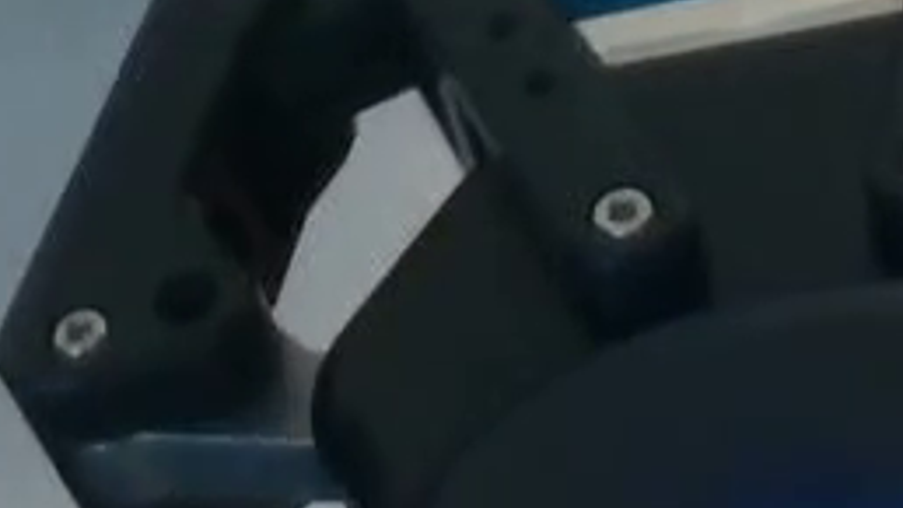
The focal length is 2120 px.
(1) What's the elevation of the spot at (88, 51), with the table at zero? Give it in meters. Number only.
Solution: 0.000
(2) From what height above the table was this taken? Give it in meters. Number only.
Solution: 0.237
